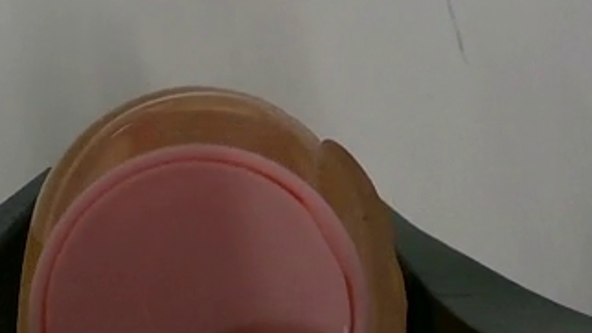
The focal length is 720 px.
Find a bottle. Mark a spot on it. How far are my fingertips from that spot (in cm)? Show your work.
Where the fingertips would meet: at (201, 180), depth ≈ 14.9 cm
Bottle: at (212, 300), depth ≈ 8.5 cm
Forward = object depth - fingertip depth = 8.5 - 14.9 = -6.4 cm
Right of the fingertips ≈ 0.2 cm
Down from the fingertips ≈ 0.7 cm
Distance = √(forward² + right² + down²) = √((-6.4)² + 0.2² + 0.7²) = 6.4 cm
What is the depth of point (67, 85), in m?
0.28
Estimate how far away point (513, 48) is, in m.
0.30
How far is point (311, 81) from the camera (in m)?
0.29
